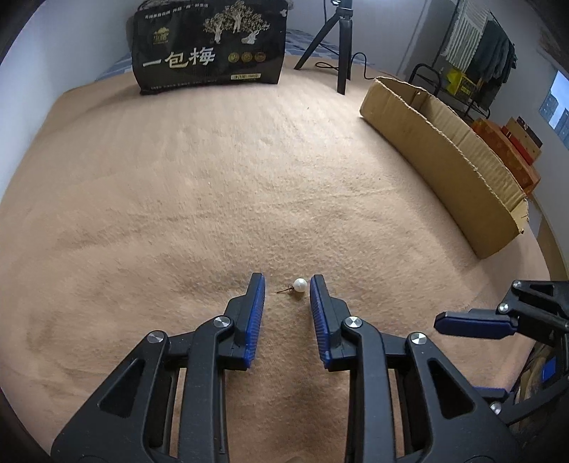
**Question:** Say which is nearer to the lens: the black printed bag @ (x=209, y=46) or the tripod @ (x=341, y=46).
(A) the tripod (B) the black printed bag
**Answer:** B

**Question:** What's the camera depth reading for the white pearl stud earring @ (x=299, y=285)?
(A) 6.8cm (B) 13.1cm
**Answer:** B

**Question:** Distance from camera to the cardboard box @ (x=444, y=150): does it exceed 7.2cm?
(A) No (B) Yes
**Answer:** B

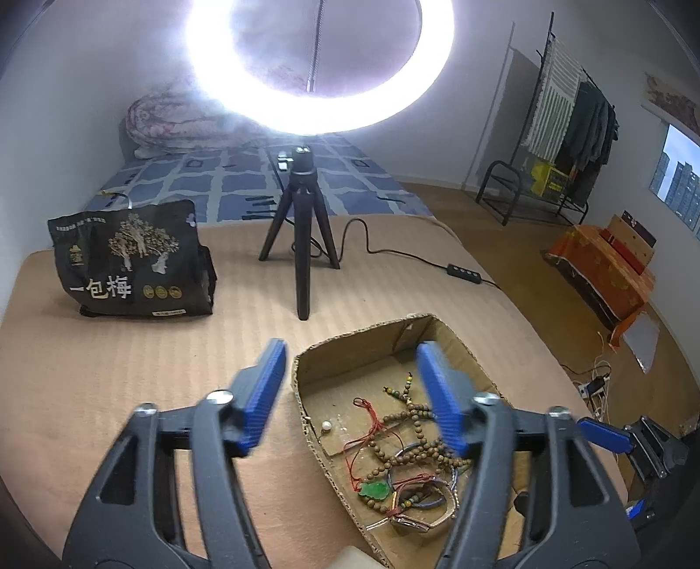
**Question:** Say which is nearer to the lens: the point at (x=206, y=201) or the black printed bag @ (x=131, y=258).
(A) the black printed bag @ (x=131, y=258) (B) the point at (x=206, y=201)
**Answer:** A

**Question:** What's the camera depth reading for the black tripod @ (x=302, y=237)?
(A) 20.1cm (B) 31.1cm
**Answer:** B

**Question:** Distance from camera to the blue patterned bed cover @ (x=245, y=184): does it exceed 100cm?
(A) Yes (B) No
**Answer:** B

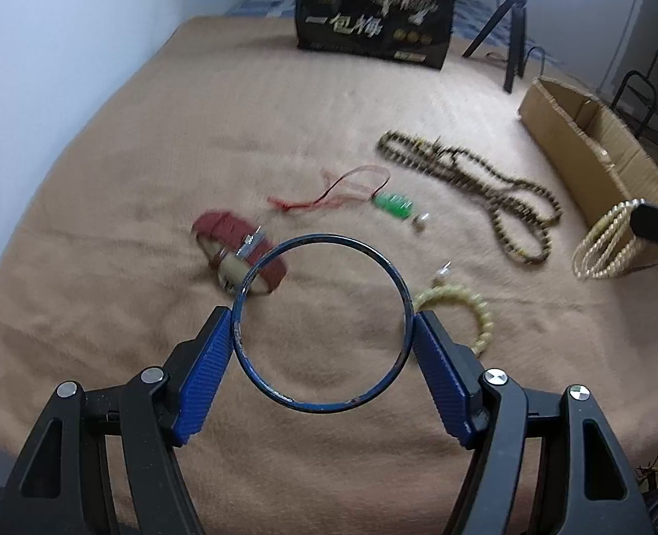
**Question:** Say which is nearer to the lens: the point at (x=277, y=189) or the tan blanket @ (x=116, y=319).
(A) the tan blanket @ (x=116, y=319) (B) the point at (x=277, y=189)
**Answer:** A

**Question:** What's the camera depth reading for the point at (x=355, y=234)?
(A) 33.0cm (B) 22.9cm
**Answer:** B

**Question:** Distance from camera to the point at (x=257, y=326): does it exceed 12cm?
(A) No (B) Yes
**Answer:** B

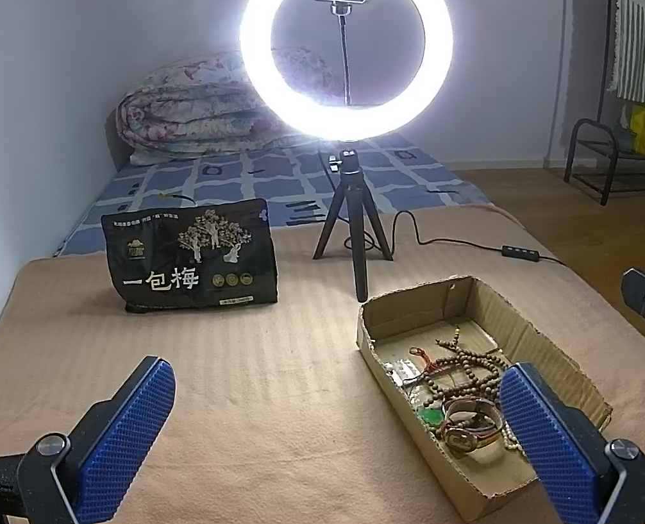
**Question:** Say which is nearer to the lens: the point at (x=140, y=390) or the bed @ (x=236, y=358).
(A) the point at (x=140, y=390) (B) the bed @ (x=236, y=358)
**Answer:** A

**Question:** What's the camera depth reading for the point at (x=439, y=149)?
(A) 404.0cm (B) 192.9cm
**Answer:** B

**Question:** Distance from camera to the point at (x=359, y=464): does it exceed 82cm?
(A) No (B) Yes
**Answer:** A

